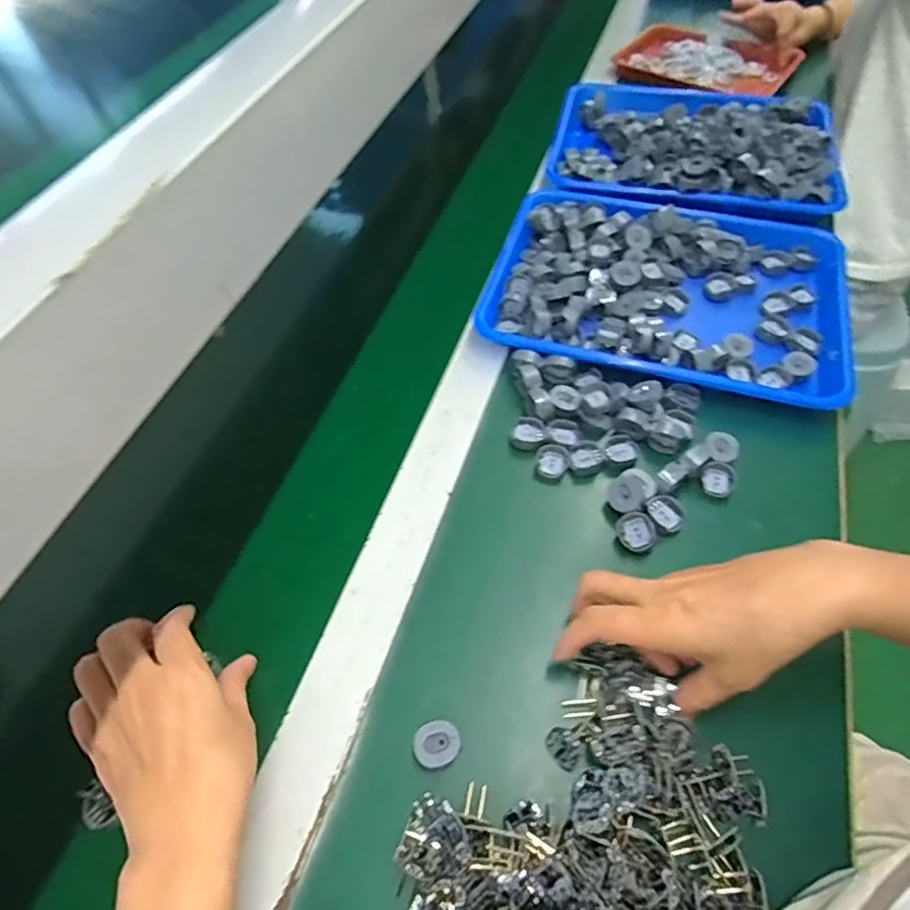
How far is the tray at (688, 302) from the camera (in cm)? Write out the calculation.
Edge pixels: (497, 259), (851, 329)
Physical span ≈ 35.8 cm
Span in the image = √((851 − 497)² + (329 − 259)²) = 361 px
Focal length ≈ 590 px
Depth = focal length × physical span / span in the image = 590 × 35.8 / 361 = 58.5 cm
